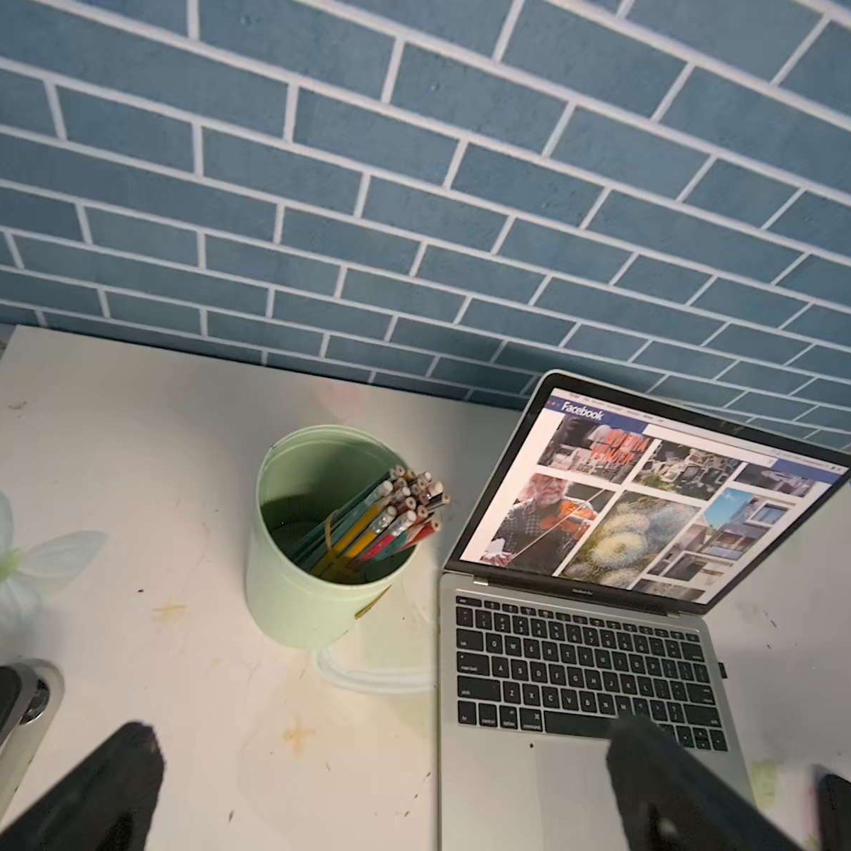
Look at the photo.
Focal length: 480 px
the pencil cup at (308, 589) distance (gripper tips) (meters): 0.187
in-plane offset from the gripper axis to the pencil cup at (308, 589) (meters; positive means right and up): -0.044, -0.101
